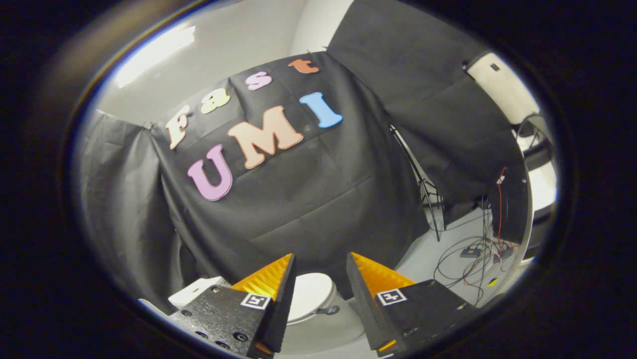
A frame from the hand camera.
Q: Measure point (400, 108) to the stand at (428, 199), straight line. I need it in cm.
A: About 73.8 cm apart.
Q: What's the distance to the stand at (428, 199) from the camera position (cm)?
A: Around 96.2 cm.
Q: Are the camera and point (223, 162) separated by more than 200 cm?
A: Nope
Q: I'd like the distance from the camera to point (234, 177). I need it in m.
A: I'd say 0.809 m.
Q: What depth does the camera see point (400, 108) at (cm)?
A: Point (400, 108) sits about 82.7 cm away.
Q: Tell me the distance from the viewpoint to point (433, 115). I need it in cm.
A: About 66.4 cm.
